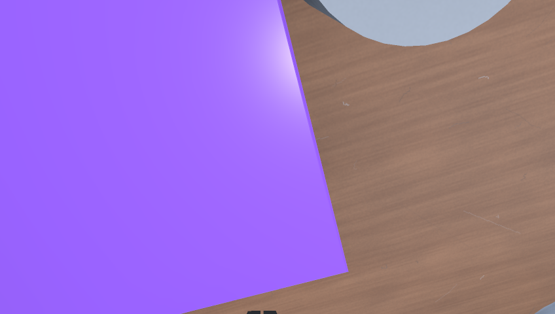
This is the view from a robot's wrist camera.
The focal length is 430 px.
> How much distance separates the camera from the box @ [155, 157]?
4.1 in.
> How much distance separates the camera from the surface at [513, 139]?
6.2 in.
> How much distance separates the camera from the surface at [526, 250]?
7.0 in.
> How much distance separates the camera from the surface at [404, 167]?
6.2 in.
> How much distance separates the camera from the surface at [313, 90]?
5.7 in.
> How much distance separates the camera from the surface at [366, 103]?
5.8 in.
